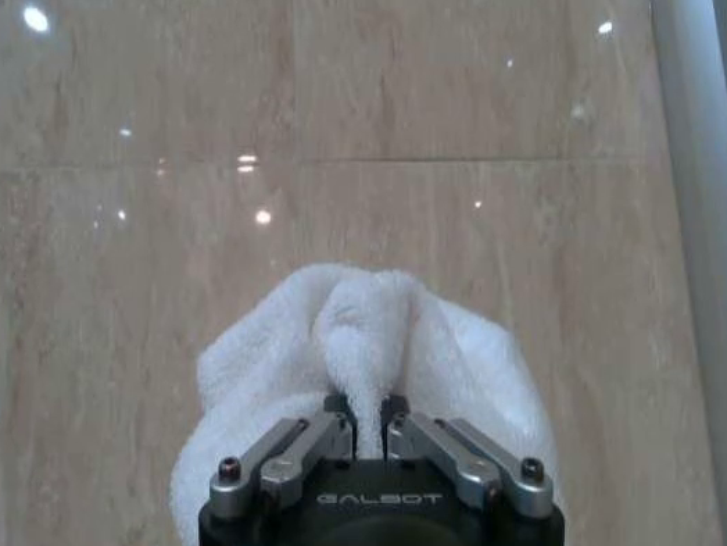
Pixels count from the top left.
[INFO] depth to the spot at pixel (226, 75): 30.0 cm.
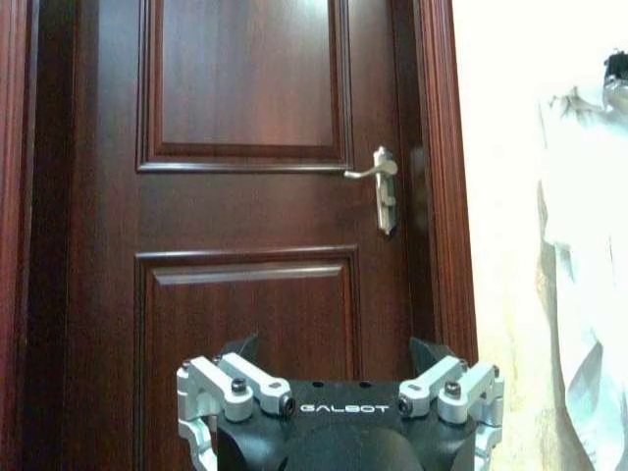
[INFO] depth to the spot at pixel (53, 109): 54.4 cm.
